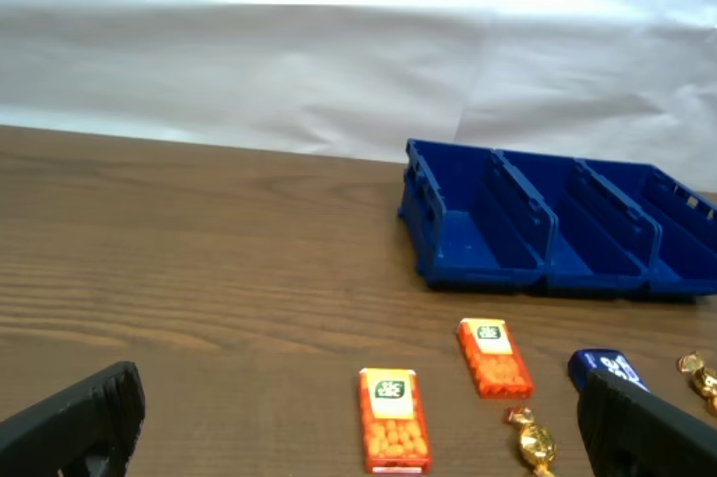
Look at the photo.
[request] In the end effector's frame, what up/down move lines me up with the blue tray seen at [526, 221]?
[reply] Down by 0.10 meters.
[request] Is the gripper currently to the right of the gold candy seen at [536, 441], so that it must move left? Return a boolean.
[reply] false
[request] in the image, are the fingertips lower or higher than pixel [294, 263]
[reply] Lower.
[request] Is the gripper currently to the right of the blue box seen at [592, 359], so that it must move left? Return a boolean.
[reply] false
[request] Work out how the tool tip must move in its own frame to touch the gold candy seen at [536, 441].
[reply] Right by 0.10 meters, down by 0.16 meters, forward by 0.12 meters.
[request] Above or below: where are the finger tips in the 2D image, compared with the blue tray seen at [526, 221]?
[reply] Below.
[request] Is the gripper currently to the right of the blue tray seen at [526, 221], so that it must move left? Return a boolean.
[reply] false
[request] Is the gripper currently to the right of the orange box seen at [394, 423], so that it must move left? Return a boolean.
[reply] false
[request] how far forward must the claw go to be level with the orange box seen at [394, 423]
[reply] 0.12 meters.
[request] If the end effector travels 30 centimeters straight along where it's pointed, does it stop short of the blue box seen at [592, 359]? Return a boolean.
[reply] false
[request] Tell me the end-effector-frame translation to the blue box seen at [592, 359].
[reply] Right by 0.16 meters, down by 0.16 meters, forward by 0.19 meters.
